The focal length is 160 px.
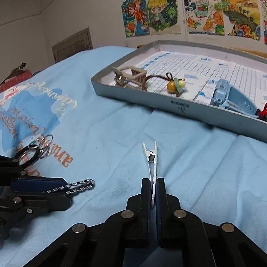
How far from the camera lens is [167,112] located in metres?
0.204

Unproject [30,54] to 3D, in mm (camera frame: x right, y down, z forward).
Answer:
(-1603, -1230, 1796)

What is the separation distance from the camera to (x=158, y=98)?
0.633ft

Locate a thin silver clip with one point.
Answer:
(152,160)

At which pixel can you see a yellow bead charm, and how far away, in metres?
(175, 86), 0.225 metres

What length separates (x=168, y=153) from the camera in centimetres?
14.1

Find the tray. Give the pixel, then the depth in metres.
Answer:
[200, 114], 0.167 metres

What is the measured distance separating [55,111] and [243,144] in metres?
0.299

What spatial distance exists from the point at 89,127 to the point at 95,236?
6.36 inches

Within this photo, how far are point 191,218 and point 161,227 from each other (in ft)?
0.052

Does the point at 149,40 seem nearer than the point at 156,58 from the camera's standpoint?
No

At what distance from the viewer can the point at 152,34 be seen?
1076mm

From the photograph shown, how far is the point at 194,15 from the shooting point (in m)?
0.805

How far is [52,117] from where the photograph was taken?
261 mm

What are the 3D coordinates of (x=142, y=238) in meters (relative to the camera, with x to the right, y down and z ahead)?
(0.003, 0.048, 0.060)

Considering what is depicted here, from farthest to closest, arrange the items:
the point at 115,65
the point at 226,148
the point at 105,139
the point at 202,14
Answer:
the point at 202,14 → the point at 115,65 → the point at 105,139 → the point at 226,148

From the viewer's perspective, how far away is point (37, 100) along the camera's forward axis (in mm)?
300

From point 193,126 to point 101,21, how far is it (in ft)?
5.225

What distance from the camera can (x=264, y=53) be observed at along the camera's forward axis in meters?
0.653

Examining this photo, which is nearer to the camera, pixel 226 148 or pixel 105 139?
pixel 226 148
